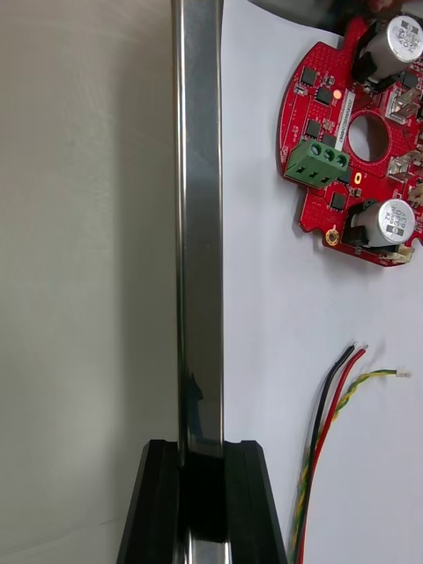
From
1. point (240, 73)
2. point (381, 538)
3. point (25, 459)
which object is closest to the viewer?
point (25, 459)

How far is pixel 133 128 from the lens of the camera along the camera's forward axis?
142 mm

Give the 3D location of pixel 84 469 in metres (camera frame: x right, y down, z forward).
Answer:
(-0.048, 0.076, 0.139)

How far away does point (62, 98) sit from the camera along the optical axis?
13.2 cm

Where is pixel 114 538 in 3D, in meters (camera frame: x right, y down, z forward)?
(-0.038, 0.107, 0.144)

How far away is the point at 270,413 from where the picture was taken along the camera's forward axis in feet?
0.54

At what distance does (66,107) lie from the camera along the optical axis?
13.3cm

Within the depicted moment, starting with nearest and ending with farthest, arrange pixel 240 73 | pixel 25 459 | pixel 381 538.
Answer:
pixel 25 459, pixel 240 73, pixel 381 538

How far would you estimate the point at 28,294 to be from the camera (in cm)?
13.1

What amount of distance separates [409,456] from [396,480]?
0.050 feet

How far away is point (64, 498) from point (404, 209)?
0.628 feet

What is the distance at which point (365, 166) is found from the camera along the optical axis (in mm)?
173

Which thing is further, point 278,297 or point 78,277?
point 278,297

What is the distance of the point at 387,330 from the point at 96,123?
174 millimetres

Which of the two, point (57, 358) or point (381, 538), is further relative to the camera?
point (381, 538)

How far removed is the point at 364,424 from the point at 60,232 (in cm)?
17.7

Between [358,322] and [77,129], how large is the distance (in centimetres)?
15.9

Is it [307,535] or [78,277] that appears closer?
[78,277]

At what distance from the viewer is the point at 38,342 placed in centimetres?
13.2

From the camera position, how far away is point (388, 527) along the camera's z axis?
19.5cm

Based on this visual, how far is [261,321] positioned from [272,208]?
53 mm

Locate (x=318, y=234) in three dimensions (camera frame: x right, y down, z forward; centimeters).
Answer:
(5.7, -2.3, 17.3)

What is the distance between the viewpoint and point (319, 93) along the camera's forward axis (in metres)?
0.17
